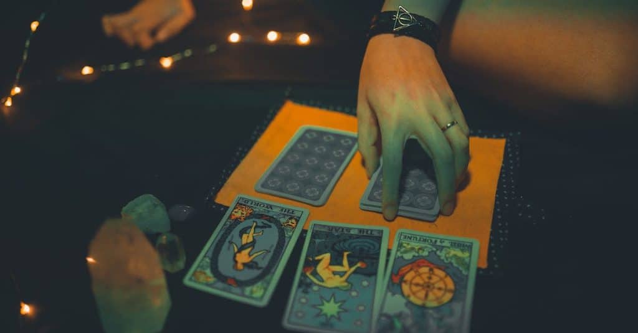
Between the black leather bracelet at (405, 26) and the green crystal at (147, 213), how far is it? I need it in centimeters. About 30.2 cm.
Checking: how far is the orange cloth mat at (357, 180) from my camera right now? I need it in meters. About 0.703 m.
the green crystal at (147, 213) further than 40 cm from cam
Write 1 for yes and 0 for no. 1
